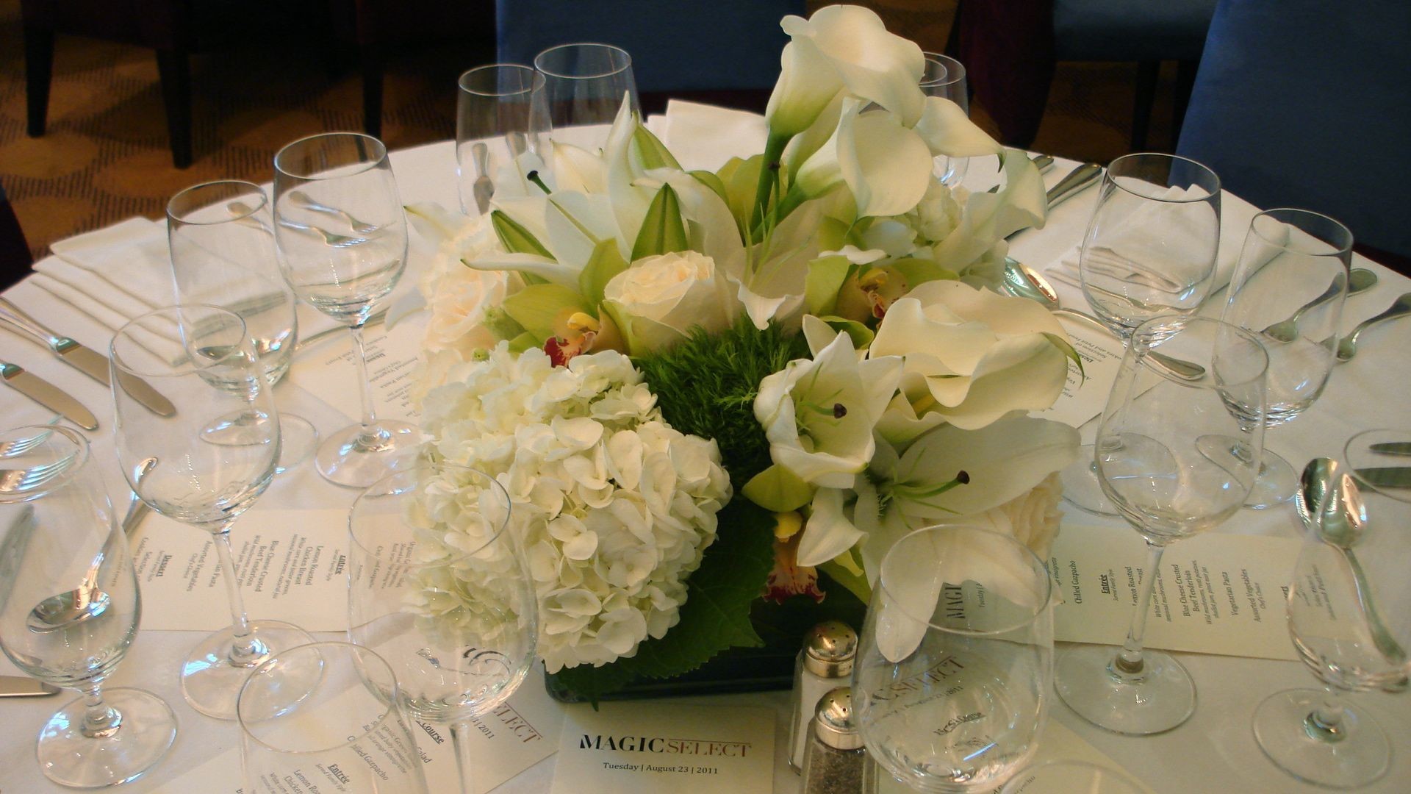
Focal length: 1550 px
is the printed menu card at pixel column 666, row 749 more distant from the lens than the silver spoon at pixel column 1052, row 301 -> no
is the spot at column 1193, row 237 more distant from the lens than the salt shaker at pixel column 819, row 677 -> yes
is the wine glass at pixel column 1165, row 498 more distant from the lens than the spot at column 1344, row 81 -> no
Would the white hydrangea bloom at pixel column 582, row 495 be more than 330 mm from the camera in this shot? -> yes
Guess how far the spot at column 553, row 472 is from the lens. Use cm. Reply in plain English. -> Relative to the camera, the spot at column 553, row 472 sits at a depth of 66.4 cm.
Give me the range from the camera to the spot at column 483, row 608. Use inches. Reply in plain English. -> From where the picture was taken, the spot at column 483, row 608 is about 25.2 in away.
